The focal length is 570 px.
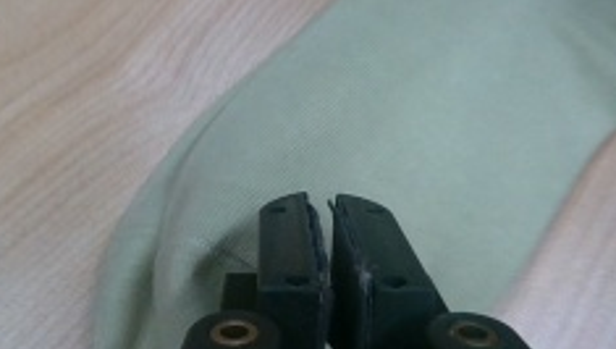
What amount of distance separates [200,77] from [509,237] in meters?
0.089

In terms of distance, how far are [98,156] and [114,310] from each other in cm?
4.7

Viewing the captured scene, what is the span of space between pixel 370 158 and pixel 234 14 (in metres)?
0.064

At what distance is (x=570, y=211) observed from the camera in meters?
0.150

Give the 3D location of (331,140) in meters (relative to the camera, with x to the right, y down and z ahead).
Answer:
(0.005, -0.007, 0.128)

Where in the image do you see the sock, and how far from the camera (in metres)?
(446, 108), 0.147 metres

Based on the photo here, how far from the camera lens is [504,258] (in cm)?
14.0

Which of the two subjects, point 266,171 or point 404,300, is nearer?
point 404,300

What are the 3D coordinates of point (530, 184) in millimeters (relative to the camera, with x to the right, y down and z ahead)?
(57, 3, 151)

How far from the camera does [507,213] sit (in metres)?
0.144

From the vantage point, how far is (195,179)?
0.391 feet

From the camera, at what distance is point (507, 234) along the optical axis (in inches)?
5.60

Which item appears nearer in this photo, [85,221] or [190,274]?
[190,274]

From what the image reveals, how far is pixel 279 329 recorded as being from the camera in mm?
77

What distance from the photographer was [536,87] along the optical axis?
0.527 ft

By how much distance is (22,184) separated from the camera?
0.441ft

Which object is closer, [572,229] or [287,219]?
[287,219]

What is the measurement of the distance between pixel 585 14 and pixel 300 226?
0.416 feet
